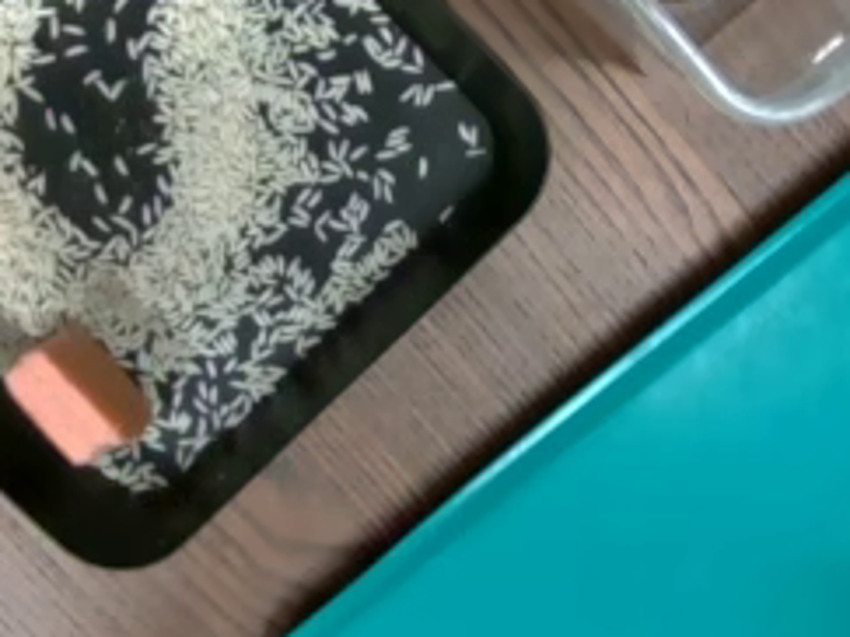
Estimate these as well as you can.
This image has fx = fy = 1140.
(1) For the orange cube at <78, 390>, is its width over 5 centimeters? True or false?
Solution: false
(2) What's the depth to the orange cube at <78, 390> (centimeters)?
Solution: 32.3 centimeters
